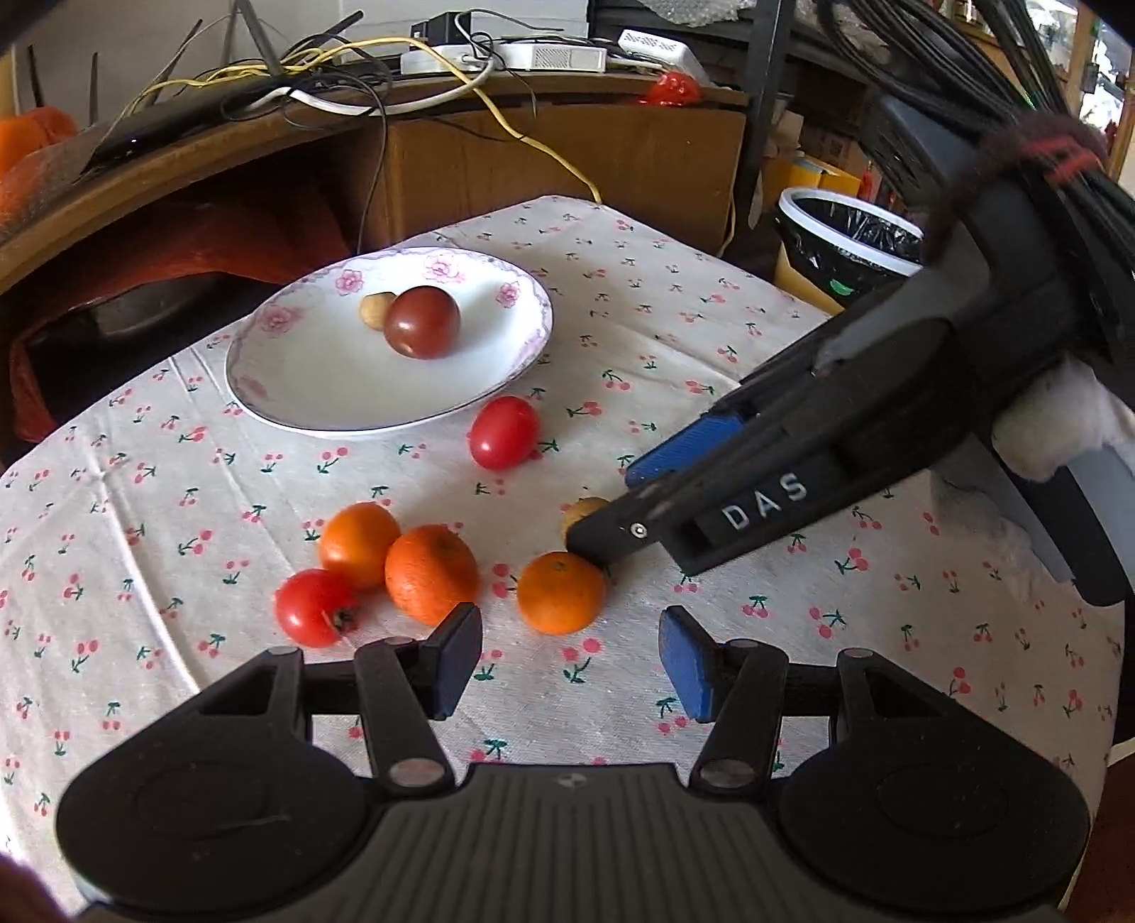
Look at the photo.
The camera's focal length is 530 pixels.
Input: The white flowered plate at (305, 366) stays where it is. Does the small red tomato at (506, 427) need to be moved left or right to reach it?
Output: left
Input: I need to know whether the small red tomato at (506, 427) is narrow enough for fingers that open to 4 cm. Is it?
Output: yes
